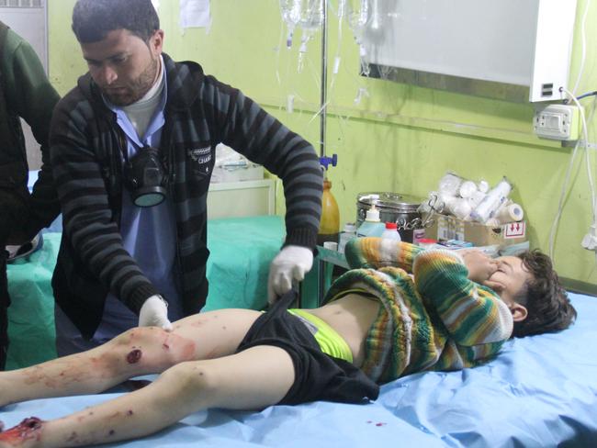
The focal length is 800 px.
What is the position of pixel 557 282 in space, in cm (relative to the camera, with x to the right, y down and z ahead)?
(66, 15, 205)

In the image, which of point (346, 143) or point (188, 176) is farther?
point (346, 143)

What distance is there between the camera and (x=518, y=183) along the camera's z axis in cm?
256

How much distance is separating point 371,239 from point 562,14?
886mm

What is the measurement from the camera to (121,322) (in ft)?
6.32

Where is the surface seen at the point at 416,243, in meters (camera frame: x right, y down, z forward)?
(0.38, 0.06, 2.56)

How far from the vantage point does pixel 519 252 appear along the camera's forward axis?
2447mm

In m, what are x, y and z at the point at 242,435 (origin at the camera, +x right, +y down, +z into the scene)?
(-0.10, 0.39, 1.46)

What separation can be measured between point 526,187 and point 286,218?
105 cm

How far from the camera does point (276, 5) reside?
357cm

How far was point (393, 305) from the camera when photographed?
1.81 meters

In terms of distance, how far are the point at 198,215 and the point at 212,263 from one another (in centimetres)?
103

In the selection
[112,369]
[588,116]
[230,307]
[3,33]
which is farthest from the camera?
[230,307]

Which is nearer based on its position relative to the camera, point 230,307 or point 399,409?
point 399,409

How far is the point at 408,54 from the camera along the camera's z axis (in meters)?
2.79

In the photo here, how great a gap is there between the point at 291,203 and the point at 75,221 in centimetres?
47

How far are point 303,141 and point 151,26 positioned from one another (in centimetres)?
42

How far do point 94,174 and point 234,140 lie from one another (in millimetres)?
327

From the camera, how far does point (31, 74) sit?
1.95 meters

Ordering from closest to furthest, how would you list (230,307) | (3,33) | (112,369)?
(112,369) < (3,33) < (230,307)

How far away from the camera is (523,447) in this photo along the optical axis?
60.9 inches

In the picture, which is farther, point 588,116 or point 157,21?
point 588,116

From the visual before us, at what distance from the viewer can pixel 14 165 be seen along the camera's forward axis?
2.02m
